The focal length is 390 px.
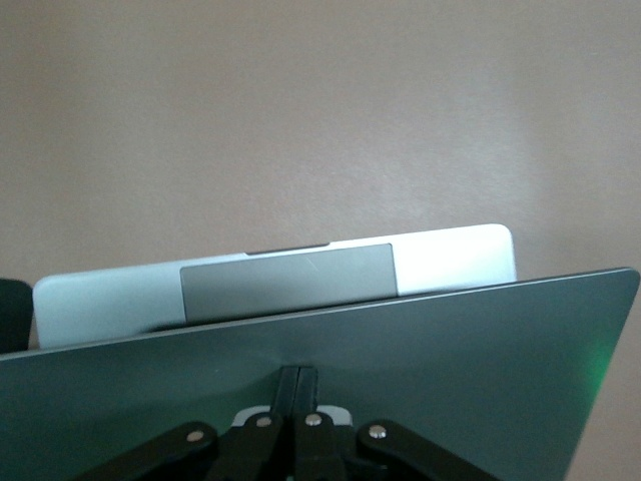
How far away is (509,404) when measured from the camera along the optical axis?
176mm

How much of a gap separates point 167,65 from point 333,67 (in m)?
0.108

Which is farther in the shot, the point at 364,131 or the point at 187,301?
the point at 364,131

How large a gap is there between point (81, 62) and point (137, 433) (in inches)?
8.80

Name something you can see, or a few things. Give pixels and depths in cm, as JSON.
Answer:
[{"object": "lid", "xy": [451, 351], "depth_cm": 16.6}]

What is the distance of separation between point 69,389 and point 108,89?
0.605 ft

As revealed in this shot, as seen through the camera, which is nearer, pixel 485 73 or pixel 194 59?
pixel 194 59

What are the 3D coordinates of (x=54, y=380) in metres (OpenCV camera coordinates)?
(-0.105, 0.053, 0.151)

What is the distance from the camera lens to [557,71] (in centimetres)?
28.2

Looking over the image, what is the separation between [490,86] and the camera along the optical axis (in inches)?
10.86

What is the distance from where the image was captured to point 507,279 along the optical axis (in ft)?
0.882

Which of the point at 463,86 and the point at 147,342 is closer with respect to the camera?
the point at 147,342

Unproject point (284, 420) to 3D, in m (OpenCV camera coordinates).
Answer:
(-0.012, 0.056, 0.122)

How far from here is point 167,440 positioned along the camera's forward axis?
0.107 m

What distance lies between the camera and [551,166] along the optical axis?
0.280 metres

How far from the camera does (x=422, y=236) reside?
26.4 centimetres

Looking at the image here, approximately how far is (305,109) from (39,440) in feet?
0.734

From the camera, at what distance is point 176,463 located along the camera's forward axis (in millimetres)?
99
